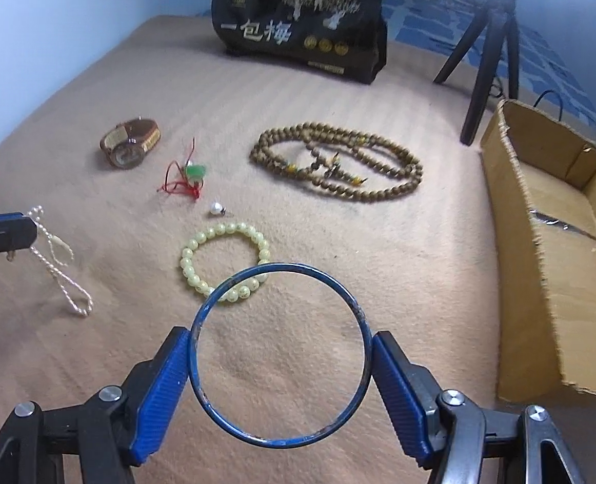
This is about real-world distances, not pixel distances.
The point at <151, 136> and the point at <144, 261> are 134mm apart.
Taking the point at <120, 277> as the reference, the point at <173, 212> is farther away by 31mm.
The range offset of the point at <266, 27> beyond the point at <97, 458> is 293mm.
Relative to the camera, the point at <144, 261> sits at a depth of 208mm.
